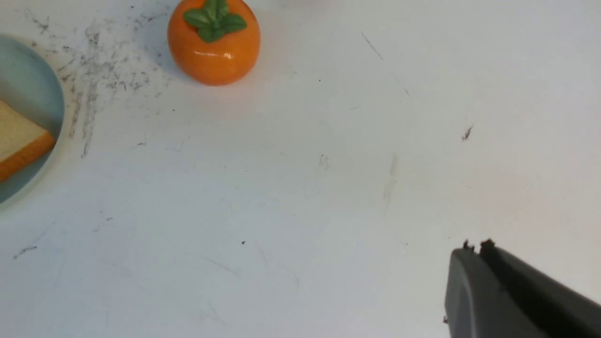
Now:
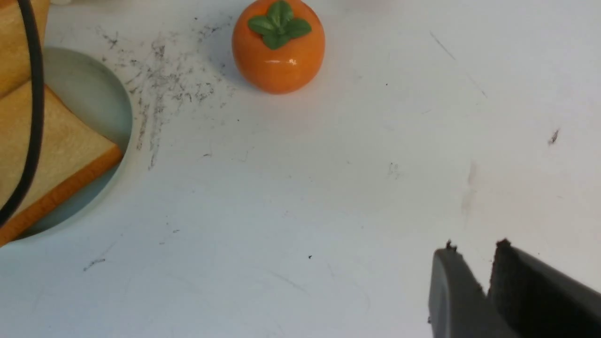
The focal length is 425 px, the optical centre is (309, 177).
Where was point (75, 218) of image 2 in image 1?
[4, 206]
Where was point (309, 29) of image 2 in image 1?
[244, 25]
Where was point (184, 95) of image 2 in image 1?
[118, 83]
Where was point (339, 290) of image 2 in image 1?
[269, 273]
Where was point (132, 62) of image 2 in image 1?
[65, 48]
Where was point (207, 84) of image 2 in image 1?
[142, 73]
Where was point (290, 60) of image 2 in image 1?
[225, 54]
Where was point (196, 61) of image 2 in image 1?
[132, 50]
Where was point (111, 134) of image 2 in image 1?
[42, 121]
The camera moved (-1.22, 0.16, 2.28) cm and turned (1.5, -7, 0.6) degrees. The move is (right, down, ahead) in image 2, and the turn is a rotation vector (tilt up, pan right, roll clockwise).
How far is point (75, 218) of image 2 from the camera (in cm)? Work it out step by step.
In image 1: (4, 206)
Lens distortion: small
Corrected for the turn = (4, 206) rotated by (-1.5, 7, -0.6) degrees = (76, 217)
Parallax in x = 76 − 75 = 1 px, too small to triangulate
Estimated depth ≈ 33.5 cm
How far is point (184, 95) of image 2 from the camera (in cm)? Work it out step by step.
In image 1: (118, 83)
Lens distortion: small
Corrected for the turn = (118, 83) rotated by (-1.5, 7, -0.6) degrees = (177, 100)
Parallax in x = 177 − 184 = -7 px, too small to triangulate
Estimated depth ≈ 40.5 cm
